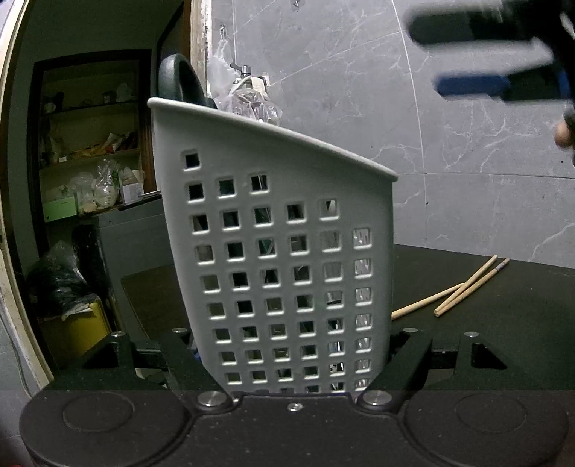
**Question:** If you measured from the camera, would point [55, 323] or the dark bench at [518, 321] be closer?
**Answer:** The dark bench at [518, 321]

**Question:** Tell me whether point [524, 260] is closer to the camera than point [287, 290].
**Answer:** No

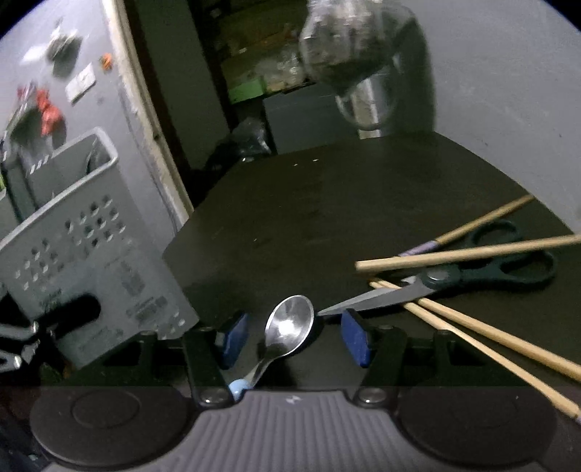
**Question:** If you measured from the camera, would the spoon at [291, 325] or point [352, 134] be closer?
**Answer:** The spoon at [291, 325]

**Question:** Tell me whether point [216, 70] is closer to the camera than point [298, 155].
**Answer:** No

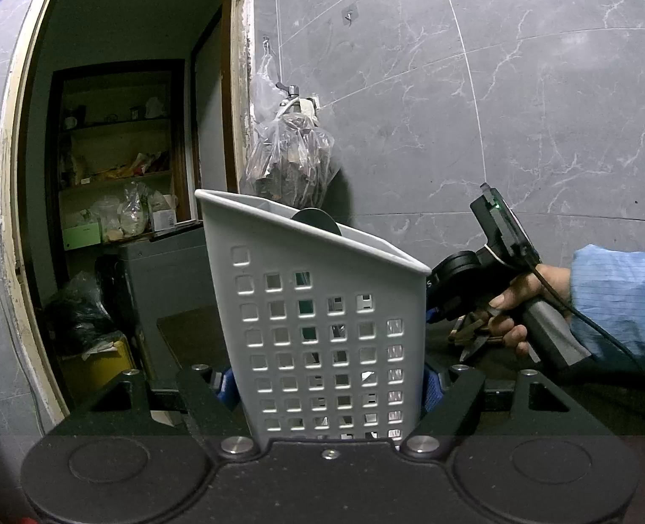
**Question:** If you measured from the camera, would point [439, 337] or the white perforated holder at [322, 324] be closer?
**Answer:** The white perforated holder at [322, 324]

**Question:** Tell me whether point [317, 52] is closer to the camera than point [204, 74].
**Answer:** Yes

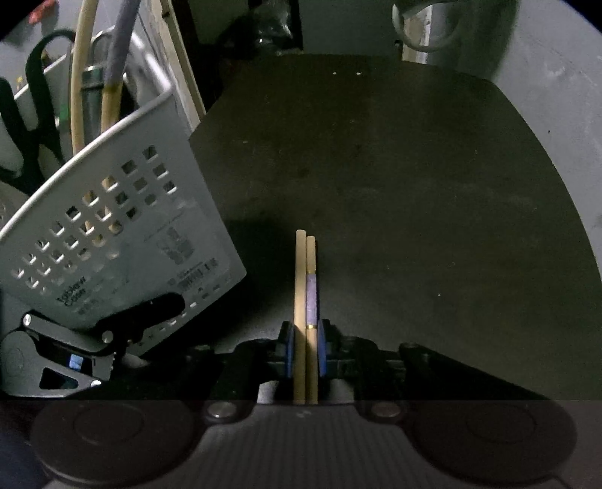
**Question:** If you measured from the camera, would point [268, 257] or point [430, 56] be closer?
**Answer:** Point [268, 257]

**Question:** Tell me whether point [207, 283] is closer to the camera than the tabletop at [395, 188].
**Answer:** Yes

